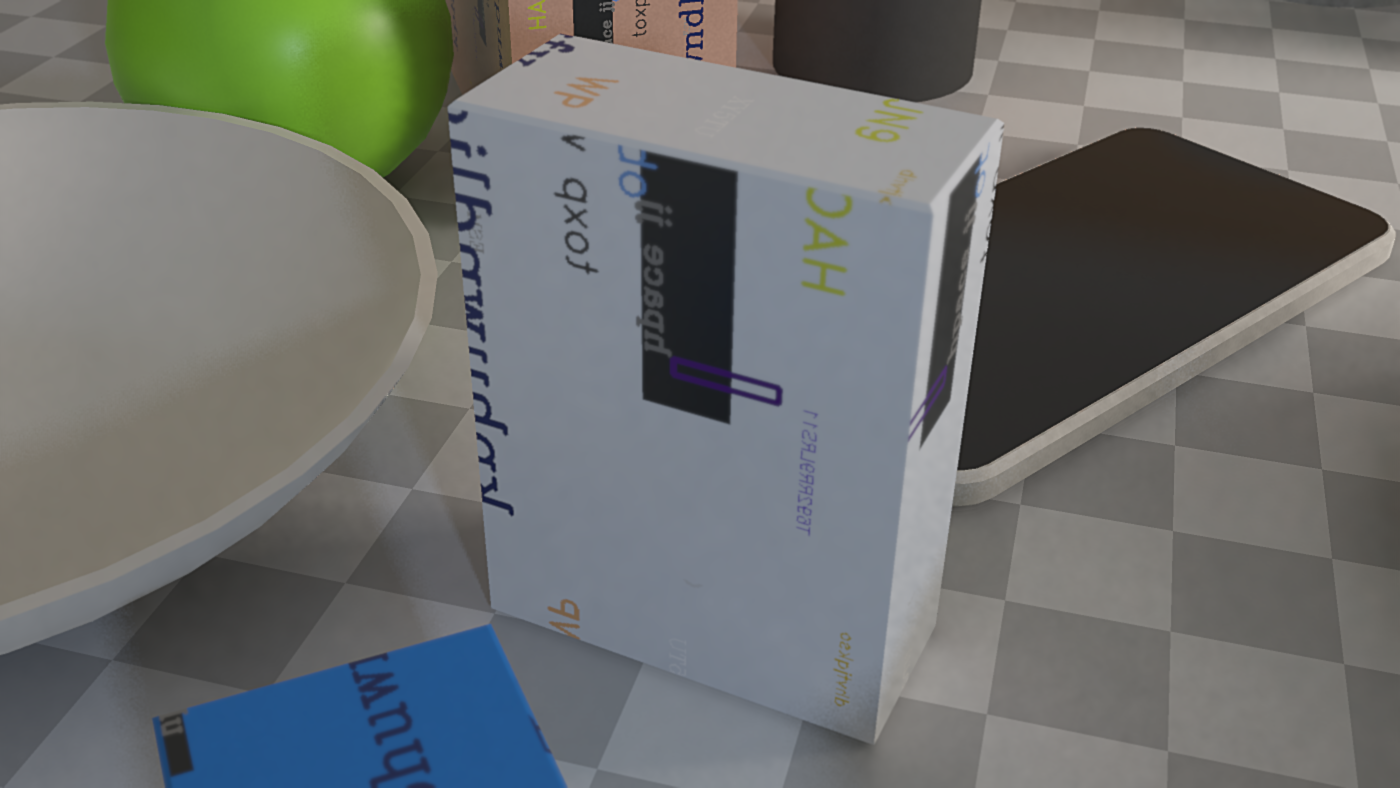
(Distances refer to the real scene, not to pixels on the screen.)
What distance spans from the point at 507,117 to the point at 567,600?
0.08 m

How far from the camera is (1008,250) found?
1.106ft

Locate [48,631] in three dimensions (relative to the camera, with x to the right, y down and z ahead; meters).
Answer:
(-0.091, 0.033, 0.208)

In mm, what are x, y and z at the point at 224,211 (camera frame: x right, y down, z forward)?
(-102, -39, 320)

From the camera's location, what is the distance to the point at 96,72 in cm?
43.6

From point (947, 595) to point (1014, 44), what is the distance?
26.1 centimetres

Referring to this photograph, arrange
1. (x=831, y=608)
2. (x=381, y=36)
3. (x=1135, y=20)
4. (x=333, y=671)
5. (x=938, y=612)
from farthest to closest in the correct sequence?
1. (x=1135, y=20)
2. (x=381, y=36)
3. (x=938, y=612)
4. (x=831, y=608)
5. (x=333, y=671)

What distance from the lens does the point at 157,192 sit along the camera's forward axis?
325 mm

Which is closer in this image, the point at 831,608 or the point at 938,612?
the point at 831,608

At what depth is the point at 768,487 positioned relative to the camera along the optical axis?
207 millimetres

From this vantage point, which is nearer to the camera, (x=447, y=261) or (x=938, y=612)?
(x=938, y=612)

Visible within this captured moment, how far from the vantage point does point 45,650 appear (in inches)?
9.44

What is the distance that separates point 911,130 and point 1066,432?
0.351 ft

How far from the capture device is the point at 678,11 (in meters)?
0.34

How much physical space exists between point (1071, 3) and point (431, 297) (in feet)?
1.02

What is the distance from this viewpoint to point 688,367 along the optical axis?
203 mm

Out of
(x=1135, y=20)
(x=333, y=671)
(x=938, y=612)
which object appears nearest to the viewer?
(x=333, y=671)

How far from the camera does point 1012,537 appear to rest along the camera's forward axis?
0.27 meters

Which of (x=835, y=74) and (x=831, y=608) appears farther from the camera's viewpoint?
(x=835, y=74)

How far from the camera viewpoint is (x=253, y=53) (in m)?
0.32

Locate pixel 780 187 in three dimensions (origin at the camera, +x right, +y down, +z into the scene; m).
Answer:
(0.010, -0.025, 0.182)

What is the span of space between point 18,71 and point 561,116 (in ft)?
1.01
